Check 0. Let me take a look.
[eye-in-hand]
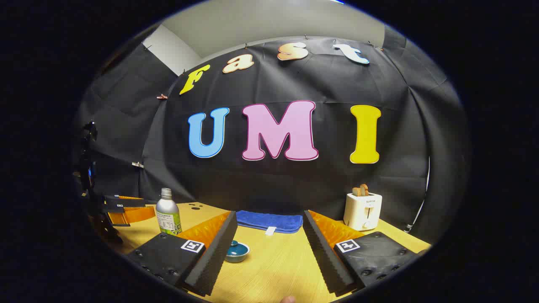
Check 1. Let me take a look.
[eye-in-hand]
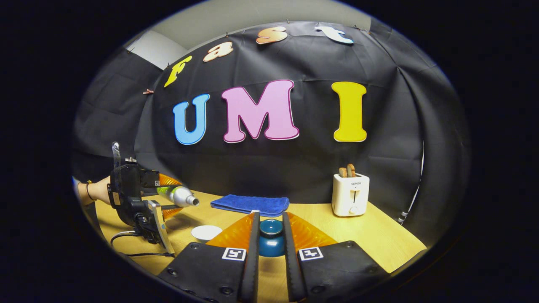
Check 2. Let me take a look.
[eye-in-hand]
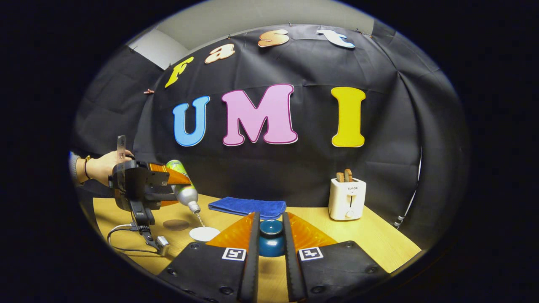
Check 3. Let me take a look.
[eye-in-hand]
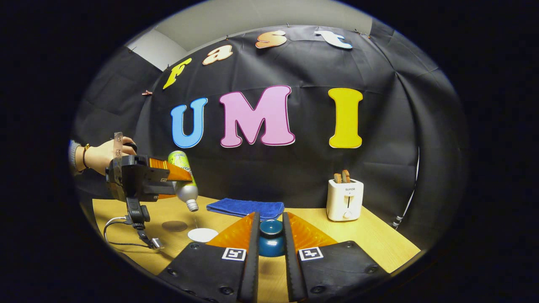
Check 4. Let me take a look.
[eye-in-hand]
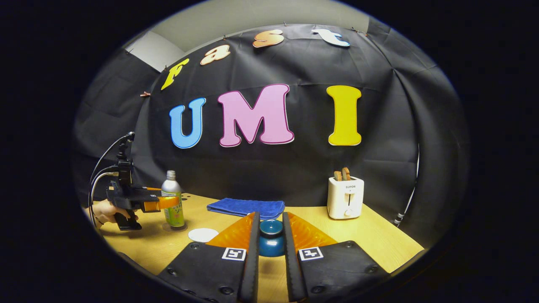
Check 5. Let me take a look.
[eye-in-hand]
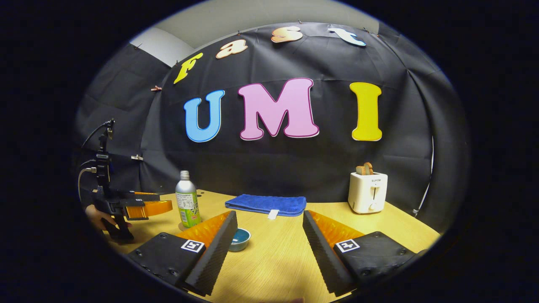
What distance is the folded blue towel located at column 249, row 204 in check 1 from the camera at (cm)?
58.5 centimeters.

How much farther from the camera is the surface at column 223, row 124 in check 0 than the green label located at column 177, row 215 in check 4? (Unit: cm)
45.7 centimeters.

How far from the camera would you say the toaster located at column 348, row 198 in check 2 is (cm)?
36.9 centimeters.

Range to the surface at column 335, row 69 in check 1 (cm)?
46.2 centimeters.

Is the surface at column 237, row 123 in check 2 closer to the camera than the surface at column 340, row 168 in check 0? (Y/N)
N.

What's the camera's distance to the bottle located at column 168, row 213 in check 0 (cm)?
22.6 centimeters.

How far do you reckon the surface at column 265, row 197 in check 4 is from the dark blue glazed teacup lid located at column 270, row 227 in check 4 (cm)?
58.4 centimeters.

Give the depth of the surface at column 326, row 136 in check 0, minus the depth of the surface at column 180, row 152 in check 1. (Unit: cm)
-21.0 centimeters.

